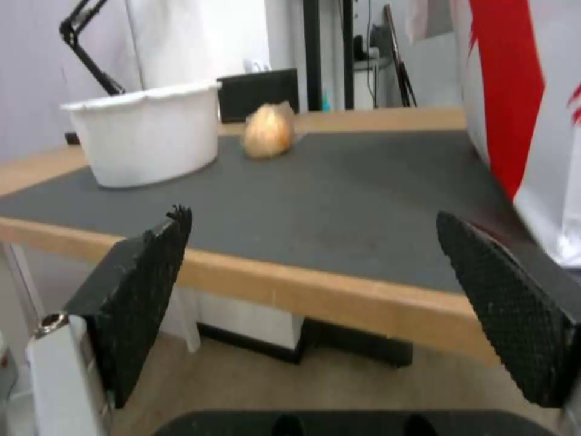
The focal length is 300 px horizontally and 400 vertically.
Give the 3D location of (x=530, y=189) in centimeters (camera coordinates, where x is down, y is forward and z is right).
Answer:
(-1.4, 21.0, 17.0)

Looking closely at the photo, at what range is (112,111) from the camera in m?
0.38

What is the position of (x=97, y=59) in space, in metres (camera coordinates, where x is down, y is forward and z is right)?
(-0.441, 1.101, -0.731)

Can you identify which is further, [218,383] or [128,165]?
[218,383]

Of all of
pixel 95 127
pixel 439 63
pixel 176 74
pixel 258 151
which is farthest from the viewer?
pixel 439 63

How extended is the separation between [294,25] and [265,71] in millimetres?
317

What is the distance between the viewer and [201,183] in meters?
0.44

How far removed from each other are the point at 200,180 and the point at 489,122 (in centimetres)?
36.6

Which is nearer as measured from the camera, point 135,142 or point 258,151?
point 135,142

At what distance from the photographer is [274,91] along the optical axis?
779 millimetres

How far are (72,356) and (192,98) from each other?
1.293ft

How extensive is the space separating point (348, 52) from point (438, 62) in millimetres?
1657

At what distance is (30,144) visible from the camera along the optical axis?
4.639 feet

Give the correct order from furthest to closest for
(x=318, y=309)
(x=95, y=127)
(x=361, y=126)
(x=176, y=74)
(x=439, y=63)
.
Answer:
(x=439, y=63) > (x=176, y=74) > (x=361, y=126) > (x=95, y=127) > (x=318, y=309)

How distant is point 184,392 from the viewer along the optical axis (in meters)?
1.17

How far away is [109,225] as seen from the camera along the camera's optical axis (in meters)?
0.35

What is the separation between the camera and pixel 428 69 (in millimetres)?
2682

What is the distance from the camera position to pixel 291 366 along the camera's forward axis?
47.16 inches

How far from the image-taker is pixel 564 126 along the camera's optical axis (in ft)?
0.60

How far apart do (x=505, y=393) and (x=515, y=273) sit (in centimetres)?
122.9

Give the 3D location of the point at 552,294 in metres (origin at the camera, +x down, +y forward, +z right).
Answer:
(0.015, 0.074, 0.065)

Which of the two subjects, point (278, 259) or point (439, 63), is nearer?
point (278, 259)

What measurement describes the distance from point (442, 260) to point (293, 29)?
3.094 feet
